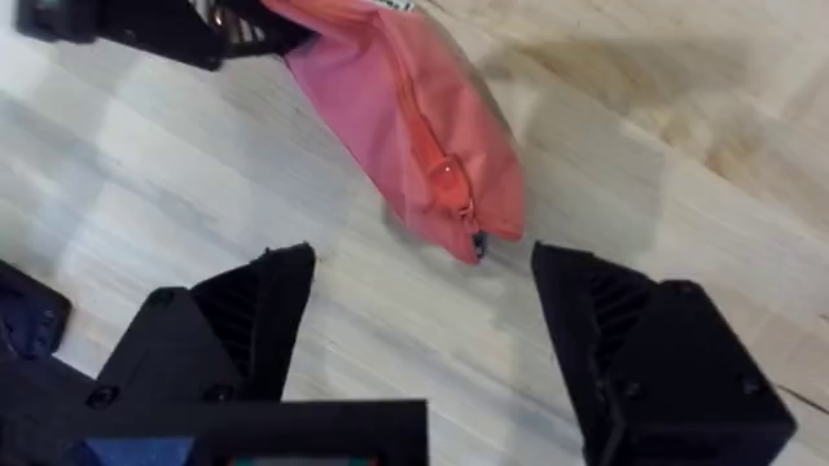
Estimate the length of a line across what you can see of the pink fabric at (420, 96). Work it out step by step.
Physical span: about 8.6 cm
Opposite edges: (350, 151), (462, 65)
Span in the image = sqrt((462 - 350)^2 + (151 - 65)^2) = 141 px
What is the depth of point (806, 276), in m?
0.333
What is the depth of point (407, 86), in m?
0.254
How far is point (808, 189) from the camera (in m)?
0.317
